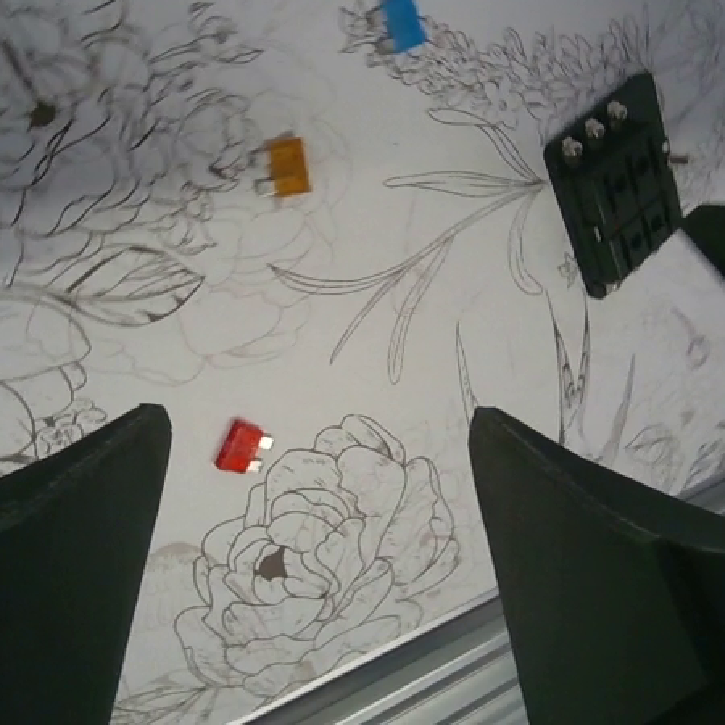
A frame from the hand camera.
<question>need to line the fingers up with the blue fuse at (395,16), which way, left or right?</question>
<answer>right</answer>
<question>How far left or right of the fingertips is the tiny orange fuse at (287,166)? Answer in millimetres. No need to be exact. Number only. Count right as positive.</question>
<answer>-6</answer>
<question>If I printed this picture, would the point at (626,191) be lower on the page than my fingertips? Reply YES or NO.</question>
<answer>NO</answer>
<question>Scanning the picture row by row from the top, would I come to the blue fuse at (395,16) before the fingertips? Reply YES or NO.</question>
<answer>YES</answer>
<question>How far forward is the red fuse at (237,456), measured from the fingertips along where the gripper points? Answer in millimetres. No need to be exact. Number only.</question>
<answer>39</answer>
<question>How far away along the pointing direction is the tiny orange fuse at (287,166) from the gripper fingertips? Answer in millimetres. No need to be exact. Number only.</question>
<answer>106</answer>
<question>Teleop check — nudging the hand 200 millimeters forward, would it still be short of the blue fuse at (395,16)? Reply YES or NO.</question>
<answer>NO</answer>
